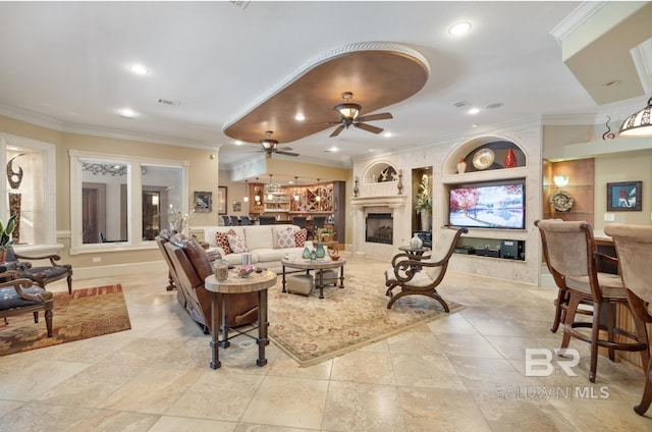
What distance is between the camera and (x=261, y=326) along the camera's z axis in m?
2.44

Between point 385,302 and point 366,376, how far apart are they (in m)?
1.87

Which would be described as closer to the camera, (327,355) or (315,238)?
(327,355)

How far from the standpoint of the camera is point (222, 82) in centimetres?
360

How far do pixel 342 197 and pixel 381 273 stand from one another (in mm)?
4181

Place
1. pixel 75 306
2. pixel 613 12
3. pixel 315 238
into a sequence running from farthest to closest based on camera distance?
pixel 315 238
pixel 75 306
pixel 613 12

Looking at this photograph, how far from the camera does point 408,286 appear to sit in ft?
12.3

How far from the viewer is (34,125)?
4.83m

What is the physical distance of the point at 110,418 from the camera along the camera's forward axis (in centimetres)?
181

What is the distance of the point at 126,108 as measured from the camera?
4.56 metres

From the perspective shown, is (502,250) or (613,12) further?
(502,250)

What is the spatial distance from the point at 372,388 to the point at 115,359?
2.22 metres

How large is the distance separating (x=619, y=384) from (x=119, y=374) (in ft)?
12.6

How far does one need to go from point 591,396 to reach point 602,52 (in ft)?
8.81

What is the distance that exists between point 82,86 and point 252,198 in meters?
7.92

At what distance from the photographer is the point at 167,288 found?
4.66 meters

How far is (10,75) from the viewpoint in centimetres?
344

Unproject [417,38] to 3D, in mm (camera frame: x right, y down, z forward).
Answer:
(841, -1641, 2670)

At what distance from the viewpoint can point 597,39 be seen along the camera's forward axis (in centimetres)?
225

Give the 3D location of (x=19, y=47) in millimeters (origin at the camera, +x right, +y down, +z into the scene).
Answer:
(-3017, -1662, 2852)

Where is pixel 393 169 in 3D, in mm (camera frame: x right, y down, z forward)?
(1845, -1262, 7879)

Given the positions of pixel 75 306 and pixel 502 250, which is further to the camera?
pixel 502 250

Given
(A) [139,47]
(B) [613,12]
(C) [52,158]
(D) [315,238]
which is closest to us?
(B) [613,12]
